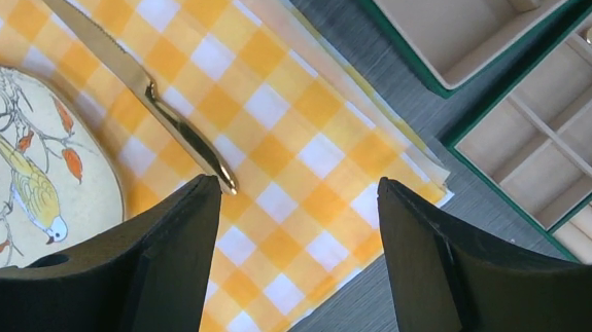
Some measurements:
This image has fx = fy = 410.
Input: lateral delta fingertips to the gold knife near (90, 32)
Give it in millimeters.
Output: 157 millimeters left to line up with the gold knife near (90, 32).
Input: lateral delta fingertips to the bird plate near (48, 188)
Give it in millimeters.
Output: 204 millimeters left to line up with the bird plate near (48, 188).
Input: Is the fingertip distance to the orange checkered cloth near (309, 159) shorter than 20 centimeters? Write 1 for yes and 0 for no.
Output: 1
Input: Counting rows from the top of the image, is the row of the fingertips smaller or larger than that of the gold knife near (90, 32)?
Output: The row number is larger for the fingertips.
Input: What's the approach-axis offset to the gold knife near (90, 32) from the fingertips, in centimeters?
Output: The gold knife near (90, 32): 17.1 centimeters.
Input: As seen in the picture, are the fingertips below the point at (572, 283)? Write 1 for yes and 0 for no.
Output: 0.
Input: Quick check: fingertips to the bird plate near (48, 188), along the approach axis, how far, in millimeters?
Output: About 94 millimeters along the axis.
